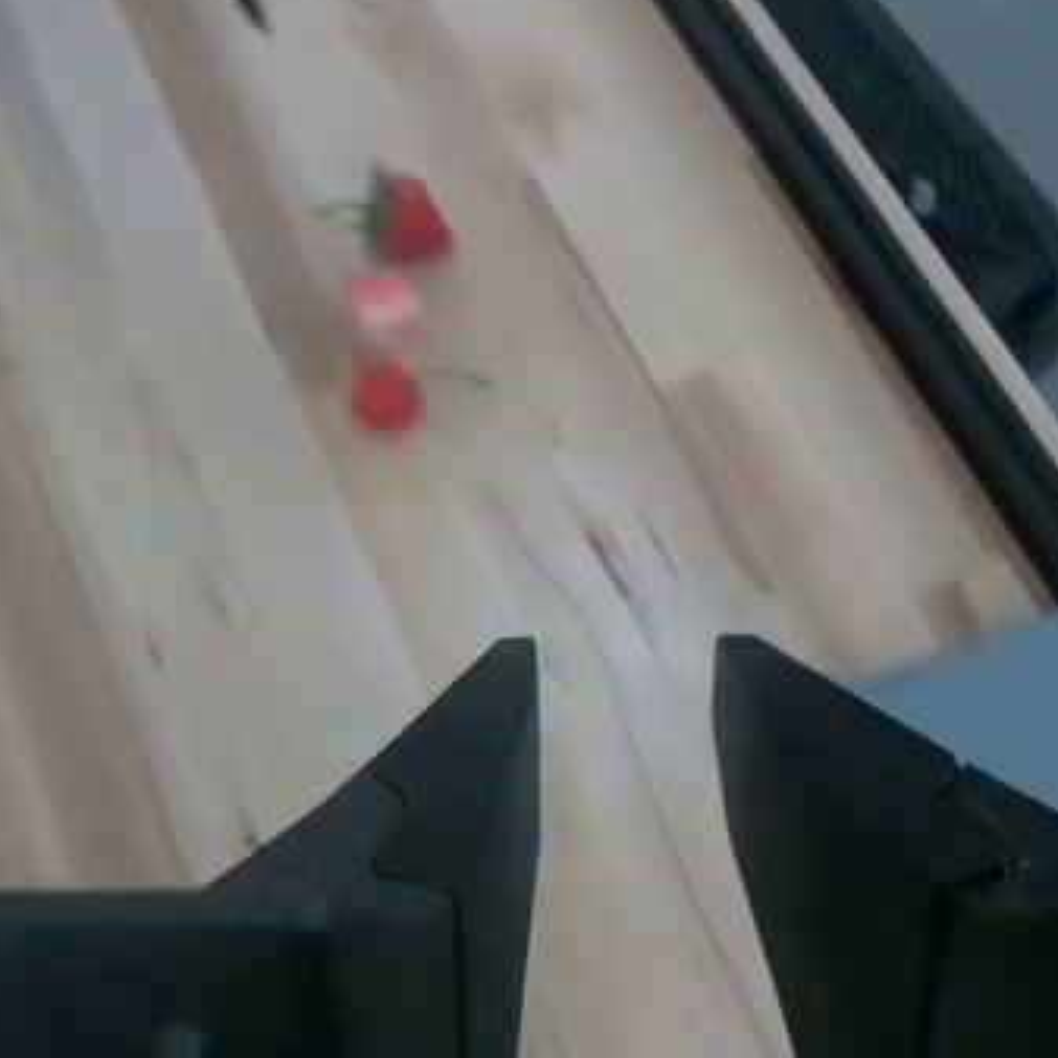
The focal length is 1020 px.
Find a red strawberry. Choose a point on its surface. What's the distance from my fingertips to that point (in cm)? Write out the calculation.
Where the fingertips would meet: pixel (633, 672), depth ~ 10.9 cm
Red strawberry: pixel (412, 240), depth ~ 41.0 cm
Forward = object depth - fingertip depth = 41.0 - 10.9 = 30.1 cm
Right of the fingertips ~ -5.9 cm
Down from the fingertips ~ -12.2 cm
Straight-line distance = sqrt(forward**2 + right**2 + down**2) = sqrt(30.1**2 + (-5.9)**2 + (-12.2)**2) = 33.0 cm
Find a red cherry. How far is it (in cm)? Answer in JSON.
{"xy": [384, 400], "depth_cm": 38.0}
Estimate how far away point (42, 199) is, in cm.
42.5
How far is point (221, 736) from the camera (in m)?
0.35
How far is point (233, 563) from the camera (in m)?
0.37
